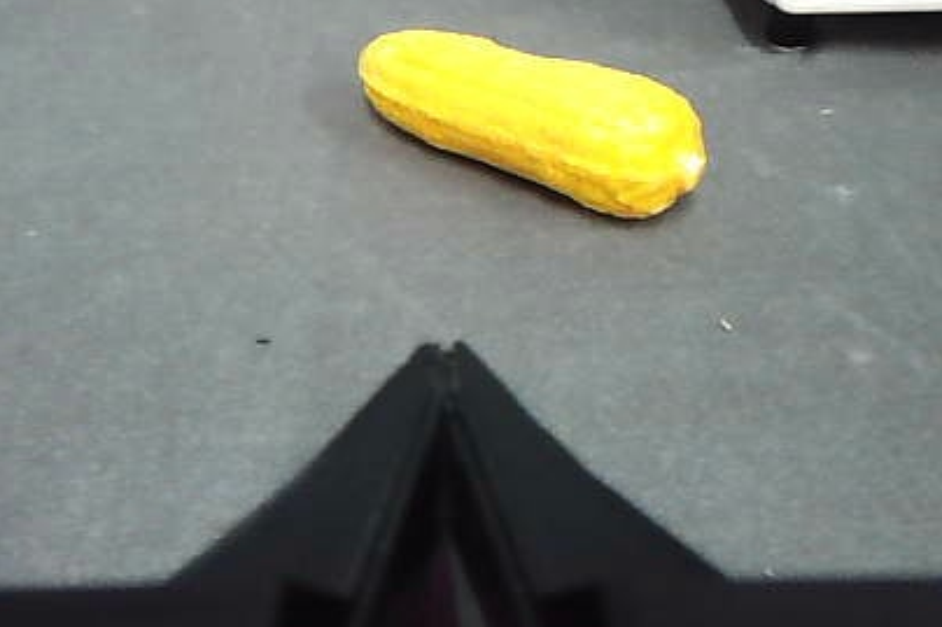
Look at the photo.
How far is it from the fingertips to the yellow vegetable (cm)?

21.3 cm

